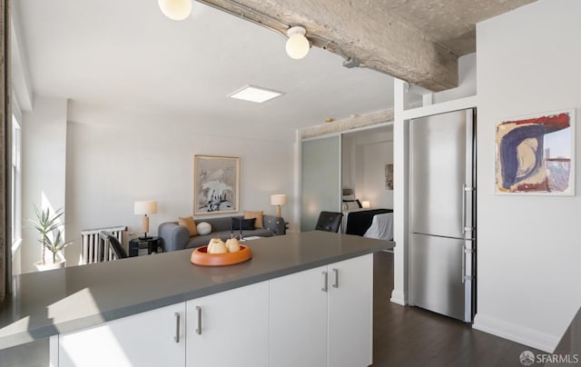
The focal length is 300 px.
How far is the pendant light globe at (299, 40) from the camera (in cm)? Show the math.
Edges: (297, 25), (297, 59)
True size ≈ 21.0 cm
Apparent size = 59 − 25 = 34 px
Distance = focal length × true size ÷ apparent size = 300 × 21.0 ÷ 34 = 185.3 cm
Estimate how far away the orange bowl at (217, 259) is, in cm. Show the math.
Edges: (190, 257), (251, 254)
True size ≈ 33.5 cm
Apparent size = √((251 − 190)² + (257 − 254)²) = 61 px
Distance = focal length × true size ÷ apparent size = 300 × 33.5 ÷ 61 = 164.8 cm
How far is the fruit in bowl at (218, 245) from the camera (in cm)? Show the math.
Edges: (207, 247), (226, 247)
True size ≈ 11.1 cm
Apparent size = 226 − 207 = 19 px
Distance = focal length × true size ÷ apparent size = 300 × 11.1 ÷ 19 = 175.3 cm
